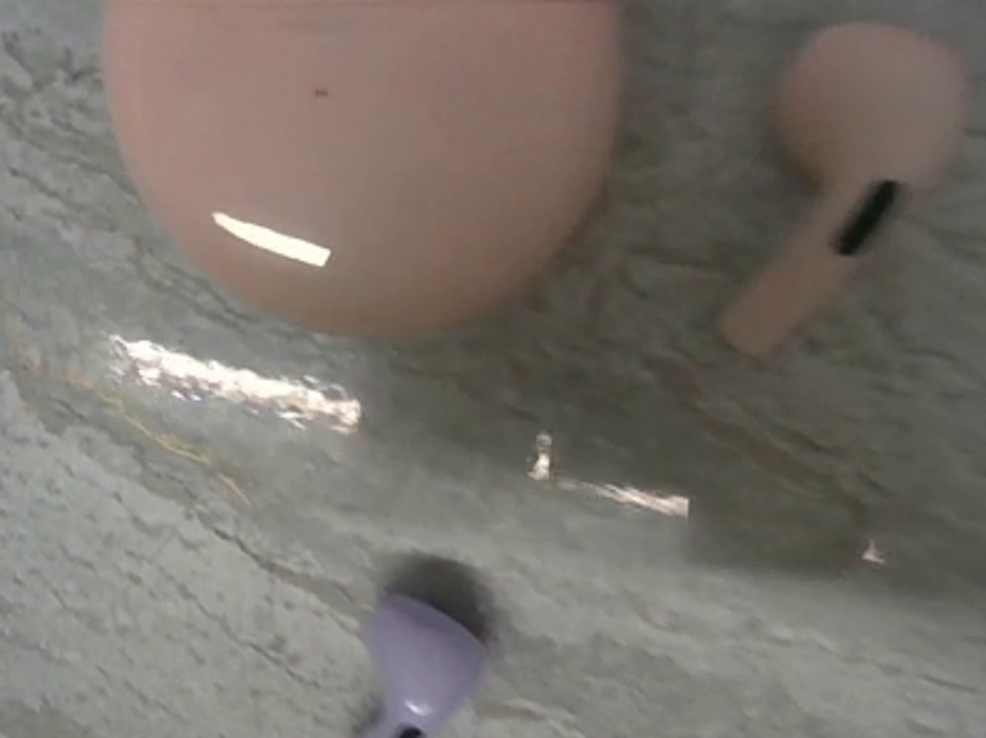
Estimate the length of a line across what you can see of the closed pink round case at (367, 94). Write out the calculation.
Physical size: about 4.8 cm
Endpoints: (108, 94), (619, 94)
Size in the image = 619 - 108 = 511 px
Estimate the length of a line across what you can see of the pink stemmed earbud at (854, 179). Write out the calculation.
Physical size: about 2.5 cm
Endpoints: (825, 298), (892, 26)
Size in the image = sqrt((892 - 825)^2 + (298 - 26)^2) = 280 px
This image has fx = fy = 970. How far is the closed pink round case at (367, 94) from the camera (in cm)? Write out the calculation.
Distance = focal length * physical size / size in the image = 970 * 4.8 / 511 = 9.1 cm
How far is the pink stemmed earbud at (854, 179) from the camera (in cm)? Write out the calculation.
Distance = focal length * physical size / size in the image = 970 * 2.5 / 280 = 8.7 cm
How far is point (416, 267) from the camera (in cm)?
9.2
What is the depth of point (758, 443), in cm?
11.1
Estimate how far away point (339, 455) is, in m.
0.12
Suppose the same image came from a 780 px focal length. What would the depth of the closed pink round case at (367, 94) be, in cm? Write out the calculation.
Distance = focal length * physical size / size in the image = 780 * 4.8 / 511 = 7.3 cm
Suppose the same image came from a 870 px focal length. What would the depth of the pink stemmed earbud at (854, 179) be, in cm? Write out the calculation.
Distance = focal length * physical size / size in the image = 870 * 2.5 / 280 = 7.8 cm
